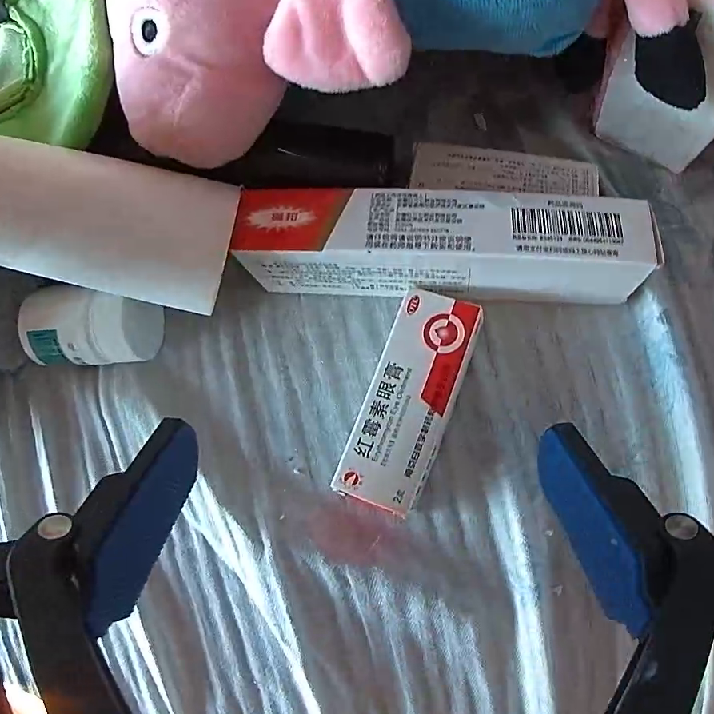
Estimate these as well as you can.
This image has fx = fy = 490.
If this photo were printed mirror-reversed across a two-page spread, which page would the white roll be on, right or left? right
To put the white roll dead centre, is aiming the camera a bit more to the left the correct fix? yes
